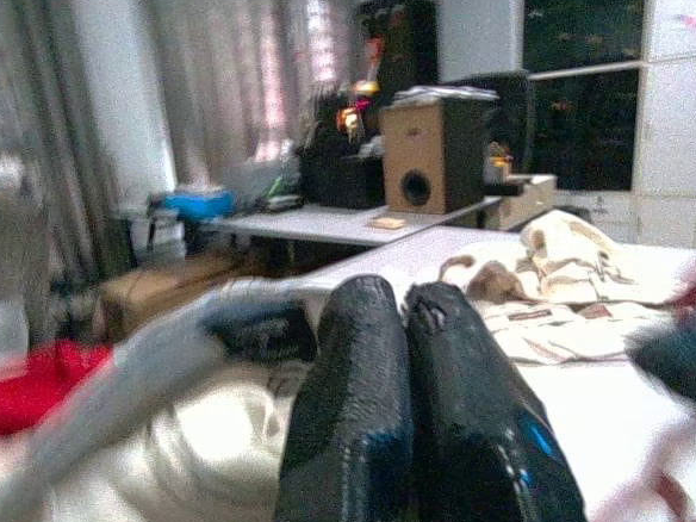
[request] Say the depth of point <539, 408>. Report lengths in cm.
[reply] Around 6.6cm.
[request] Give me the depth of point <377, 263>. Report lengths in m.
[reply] Looks like 1.054m.
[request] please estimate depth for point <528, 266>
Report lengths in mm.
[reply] That's 840mm.
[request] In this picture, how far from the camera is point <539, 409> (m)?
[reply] Depth: 0.065m.
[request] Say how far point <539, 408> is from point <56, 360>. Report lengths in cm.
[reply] Straight line: 58.4cm.
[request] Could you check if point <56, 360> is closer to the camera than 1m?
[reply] Yes.
